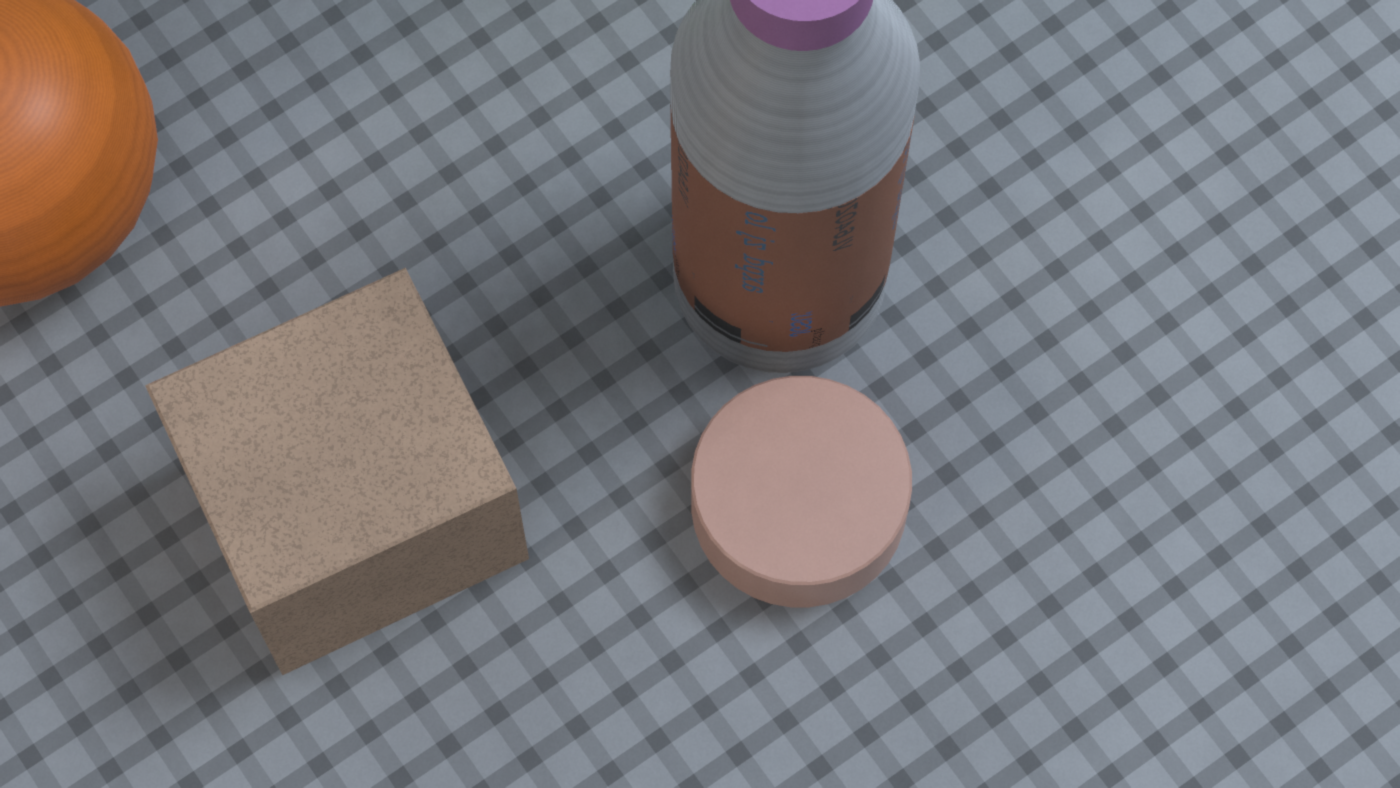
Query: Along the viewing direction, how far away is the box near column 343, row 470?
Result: 66.0 centimeters
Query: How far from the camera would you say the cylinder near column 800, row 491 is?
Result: 69.7 centimeters
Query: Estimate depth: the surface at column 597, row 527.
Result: 71.5 centimeters
